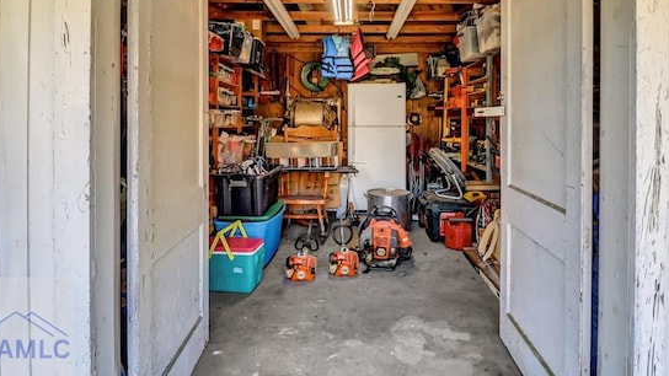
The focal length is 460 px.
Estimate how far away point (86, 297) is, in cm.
194.4
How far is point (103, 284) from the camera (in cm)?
201.8
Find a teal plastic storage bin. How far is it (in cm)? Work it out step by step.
Pixel: (261, 227)
Opposite edges: (214, 220), (279, 231)
Apparent size = √((279 - 214)² + (231 - 220)²) = 66 px
Real size ≈ 61.0 cm
Distance = focal length × real size / apparent size = 460 × 61.0 / 66 = 425.2 cm
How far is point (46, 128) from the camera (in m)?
1.94
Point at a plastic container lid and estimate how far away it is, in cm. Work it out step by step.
Pixel: (240, 245)
Opposite edges: (214, 248), (262, 243)
Apparent size = √((262 - 214)² + (248 - 243)²) = 48 px
Real size ≈ 39.6 cm
Distance = focal length × real size / apparent size = 460 × 39.6 / 48 = 379.5 cm
